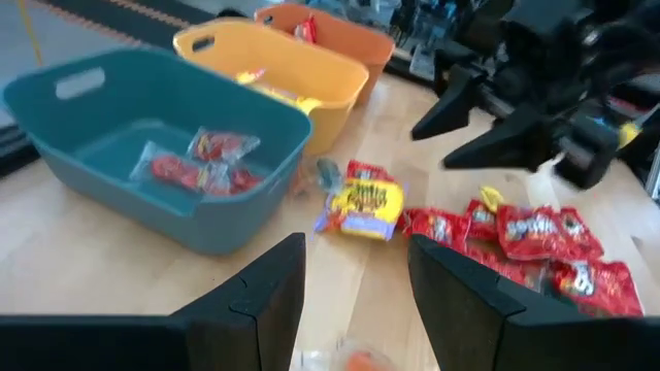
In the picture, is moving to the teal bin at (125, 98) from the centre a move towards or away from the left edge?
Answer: towards
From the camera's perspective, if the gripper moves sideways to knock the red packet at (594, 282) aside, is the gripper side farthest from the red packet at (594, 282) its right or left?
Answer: left
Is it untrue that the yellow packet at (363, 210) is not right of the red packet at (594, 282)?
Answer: no
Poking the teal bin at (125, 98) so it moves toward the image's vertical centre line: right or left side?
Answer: left
